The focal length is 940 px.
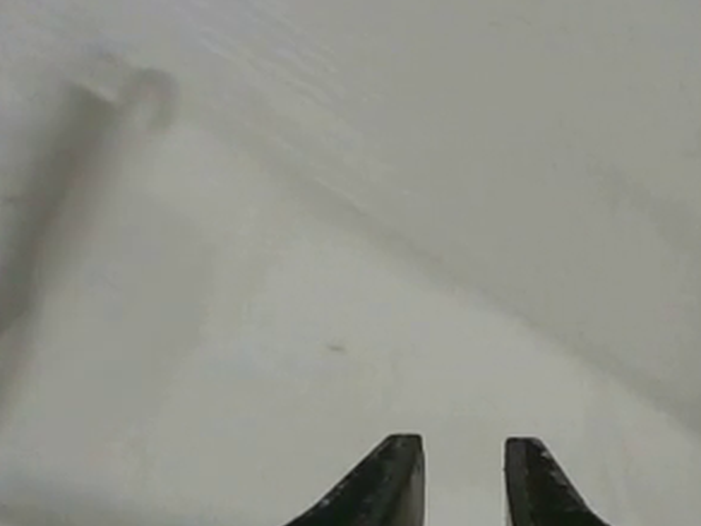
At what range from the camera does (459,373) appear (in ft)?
0.982

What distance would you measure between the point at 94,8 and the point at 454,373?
0.146 meters

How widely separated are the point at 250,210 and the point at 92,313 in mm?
52

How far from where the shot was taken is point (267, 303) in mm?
259

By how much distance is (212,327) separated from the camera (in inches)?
9.76

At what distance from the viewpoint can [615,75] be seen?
0.372m

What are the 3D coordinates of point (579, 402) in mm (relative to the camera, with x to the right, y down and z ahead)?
(84, 51, 334)

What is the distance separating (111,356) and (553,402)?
0.531 ft

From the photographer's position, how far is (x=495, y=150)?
323mm

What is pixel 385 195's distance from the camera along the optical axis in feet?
0.949

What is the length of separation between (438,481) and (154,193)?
122 mm

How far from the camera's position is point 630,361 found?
0.357 metres

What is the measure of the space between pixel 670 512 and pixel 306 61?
231mm

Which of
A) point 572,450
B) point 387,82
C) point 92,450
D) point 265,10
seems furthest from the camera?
point 572,450

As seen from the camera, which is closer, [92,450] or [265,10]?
[92,450]

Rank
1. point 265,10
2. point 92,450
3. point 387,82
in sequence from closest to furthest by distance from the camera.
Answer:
point 92,450, point 265,10, point 387,82

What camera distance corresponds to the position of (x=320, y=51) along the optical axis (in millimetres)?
281

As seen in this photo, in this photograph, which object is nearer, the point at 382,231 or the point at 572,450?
the point at 382,231

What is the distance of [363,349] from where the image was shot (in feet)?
0.907

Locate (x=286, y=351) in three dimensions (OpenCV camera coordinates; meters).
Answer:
(-0.017, 0.025, 0.260)

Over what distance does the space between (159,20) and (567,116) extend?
0.162 meters

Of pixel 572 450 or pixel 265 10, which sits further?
pixel 572 450

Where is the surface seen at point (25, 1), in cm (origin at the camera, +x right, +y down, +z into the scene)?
(-7.2, -5.8, 23.0)
